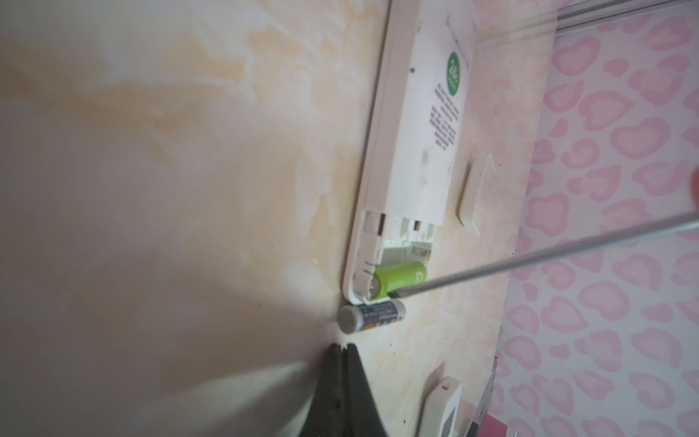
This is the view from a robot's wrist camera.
Input: For the longest reach from an image edge to the white cover plate near (472,197), should the arm enter from the right or left edge?
Output: Left.
Input: Which way, right or left, should the robot turn its wrist to bring the white cover plate near (472,197) to the middle of the picture?
Output: Right.
